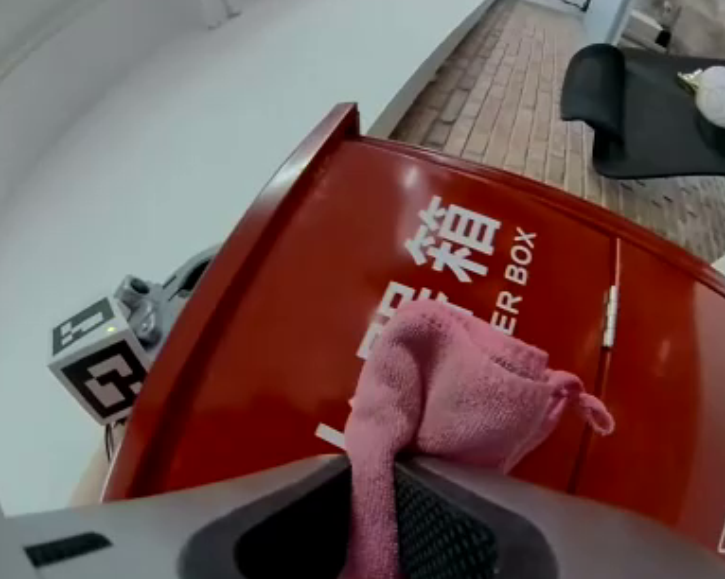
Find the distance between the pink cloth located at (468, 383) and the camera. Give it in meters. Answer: It's 0.097 m away.
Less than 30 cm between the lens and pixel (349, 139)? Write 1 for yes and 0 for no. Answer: 1
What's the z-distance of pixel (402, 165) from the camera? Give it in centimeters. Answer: 17.5 cm, roughly.
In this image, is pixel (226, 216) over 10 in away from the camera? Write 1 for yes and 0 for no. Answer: 1
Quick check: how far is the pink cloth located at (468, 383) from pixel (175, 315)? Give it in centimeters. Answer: My estimate is 20.8 cm.
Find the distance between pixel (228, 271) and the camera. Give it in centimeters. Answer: It's roughly 14.7 cm from the lens.
